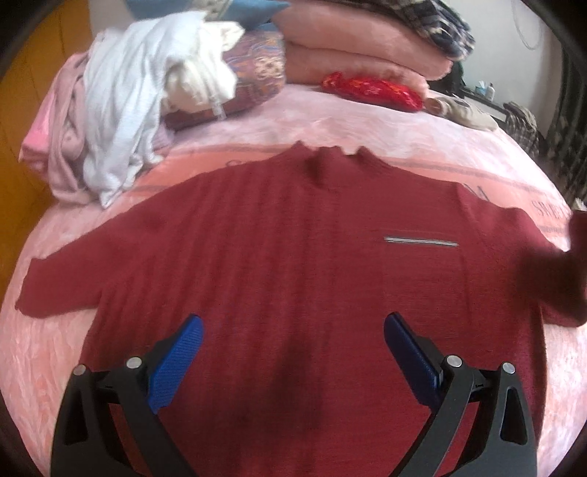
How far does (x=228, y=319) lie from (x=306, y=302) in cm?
6.4

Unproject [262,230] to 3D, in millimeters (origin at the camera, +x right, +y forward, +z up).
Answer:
(-29, 220, 18)

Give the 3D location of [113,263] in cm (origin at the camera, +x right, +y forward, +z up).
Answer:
(-21.4, 20.7, -1.7)

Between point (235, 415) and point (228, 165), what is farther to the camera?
point (228, 165)

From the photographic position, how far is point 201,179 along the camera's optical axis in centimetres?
27.3

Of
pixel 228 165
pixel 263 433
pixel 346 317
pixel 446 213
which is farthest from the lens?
pixel 228 165

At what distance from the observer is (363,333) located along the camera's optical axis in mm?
158

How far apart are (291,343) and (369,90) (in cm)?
63.0

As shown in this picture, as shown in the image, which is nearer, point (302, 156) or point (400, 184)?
point (400, 184)

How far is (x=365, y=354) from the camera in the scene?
0.487 ft

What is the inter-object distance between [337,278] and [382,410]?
0.376 feet

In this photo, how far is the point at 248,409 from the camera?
0.128m

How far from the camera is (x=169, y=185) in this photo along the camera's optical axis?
30.7cm

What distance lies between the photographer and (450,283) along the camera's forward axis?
0.564ft

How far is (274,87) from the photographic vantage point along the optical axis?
0.366 metres

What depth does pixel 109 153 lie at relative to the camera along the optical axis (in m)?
0.254

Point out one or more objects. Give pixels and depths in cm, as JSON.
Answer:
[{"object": "dark red knitted sweater", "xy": [294, 264], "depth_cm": 19.6}]

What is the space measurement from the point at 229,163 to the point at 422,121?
1.500ft
